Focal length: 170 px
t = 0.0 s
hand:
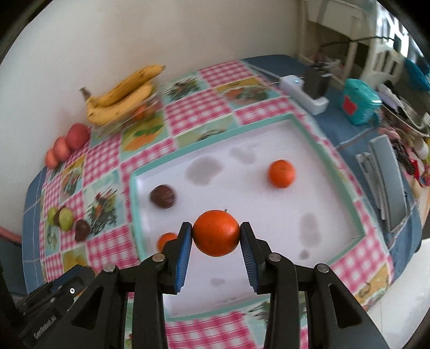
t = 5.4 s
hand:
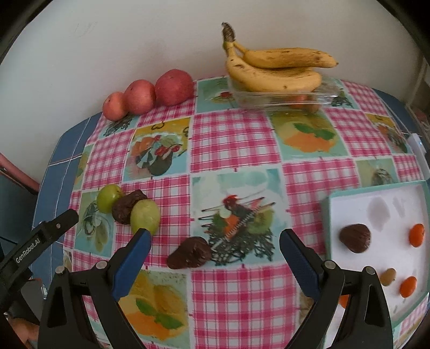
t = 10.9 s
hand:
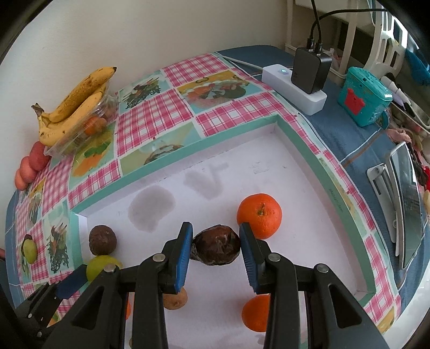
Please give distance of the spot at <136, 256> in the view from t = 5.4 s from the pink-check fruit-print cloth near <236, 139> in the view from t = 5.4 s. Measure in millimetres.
Just about 200 millimeters.

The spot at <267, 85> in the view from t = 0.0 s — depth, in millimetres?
Looks like 326 millimeters.

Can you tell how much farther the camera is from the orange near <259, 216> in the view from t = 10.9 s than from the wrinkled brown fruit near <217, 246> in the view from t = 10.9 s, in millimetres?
25 millimeters.

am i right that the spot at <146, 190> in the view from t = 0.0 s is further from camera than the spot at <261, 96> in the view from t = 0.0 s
No.

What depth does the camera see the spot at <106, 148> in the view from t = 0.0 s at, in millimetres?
It's 331 millimeters away.

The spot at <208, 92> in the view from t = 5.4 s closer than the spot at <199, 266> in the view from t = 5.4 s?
No.

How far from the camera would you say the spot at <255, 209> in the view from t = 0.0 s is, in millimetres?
It's 219 millimeters away.

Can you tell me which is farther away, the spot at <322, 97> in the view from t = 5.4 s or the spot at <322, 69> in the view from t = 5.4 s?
The spot at <322, 69> in the view from t = 5.4 s is further away.

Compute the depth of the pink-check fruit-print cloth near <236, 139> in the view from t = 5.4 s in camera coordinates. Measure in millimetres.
About 233 millimeters.

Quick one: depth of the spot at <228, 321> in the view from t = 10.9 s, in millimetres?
Depth: 115 millimeters.

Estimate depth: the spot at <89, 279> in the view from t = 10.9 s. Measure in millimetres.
About 114 millimeters from the camera.

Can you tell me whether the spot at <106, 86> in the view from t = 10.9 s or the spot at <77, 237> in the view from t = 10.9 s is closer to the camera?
Should be the spot at <77, 237> in the view from t = 10.9 s.

